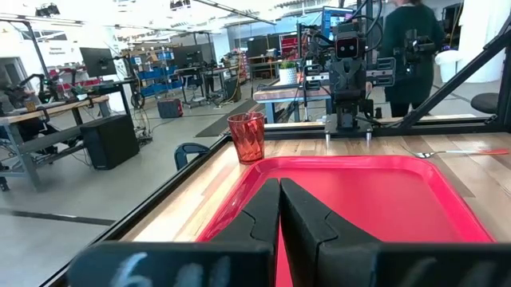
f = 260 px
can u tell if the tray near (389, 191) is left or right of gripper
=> Right
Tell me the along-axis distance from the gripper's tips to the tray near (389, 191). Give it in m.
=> 0.285 m
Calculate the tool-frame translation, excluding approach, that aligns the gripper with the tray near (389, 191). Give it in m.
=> 0.210 m right; 0.165 m down
